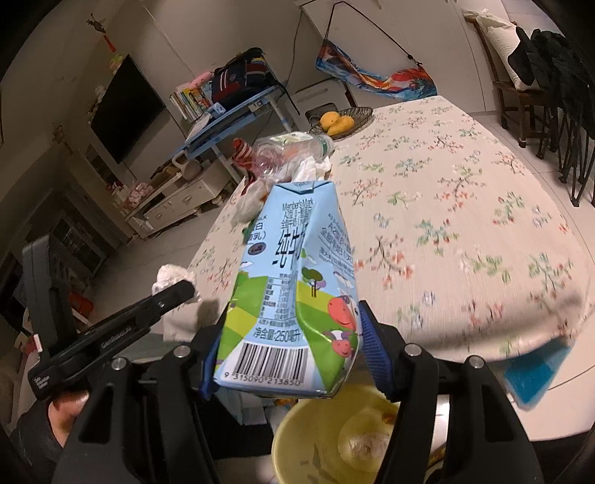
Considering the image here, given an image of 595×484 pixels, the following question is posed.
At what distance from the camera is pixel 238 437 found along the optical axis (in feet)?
0.97

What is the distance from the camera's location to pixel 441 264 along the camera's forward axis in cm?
14.8

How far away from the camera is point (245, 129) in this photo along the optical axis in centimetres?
147.6

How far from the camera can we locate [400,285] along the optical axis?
0.16 metres

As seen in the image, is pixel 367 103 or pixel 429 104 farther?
pixel 367 103

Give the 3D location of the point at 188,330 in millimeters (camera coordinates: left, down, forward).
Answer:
(144, 107, 266)

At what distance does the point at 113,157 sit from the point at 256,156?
278.0 centimetres

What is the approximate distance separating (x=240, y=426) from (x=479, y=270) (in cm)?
42.7

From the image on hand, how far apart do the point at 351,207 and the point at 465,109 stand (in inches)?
51.73

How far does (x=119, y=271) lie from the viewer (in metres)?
2.48

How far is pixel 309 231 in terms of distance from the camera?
11.4cm

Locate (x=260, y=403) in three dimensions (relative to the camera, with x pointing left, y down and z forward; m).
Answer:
(0.075, 0.312, 0.384)

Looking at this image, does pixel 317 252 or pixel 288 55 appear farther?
pixel 288 55

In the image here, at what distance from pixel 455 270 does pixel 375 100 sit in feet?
4.00

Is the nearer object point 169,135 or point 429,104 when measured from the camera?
point 429,104

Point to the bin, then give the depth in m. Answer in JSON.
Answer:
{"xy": [324, 439], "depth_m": 0.347}

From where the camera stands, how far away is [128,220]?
2.24m

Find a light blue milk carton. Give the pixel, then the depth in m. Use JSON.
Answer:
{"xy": [294, 261], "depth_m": 0.105}

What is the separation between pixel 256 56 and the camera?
0.90 meters
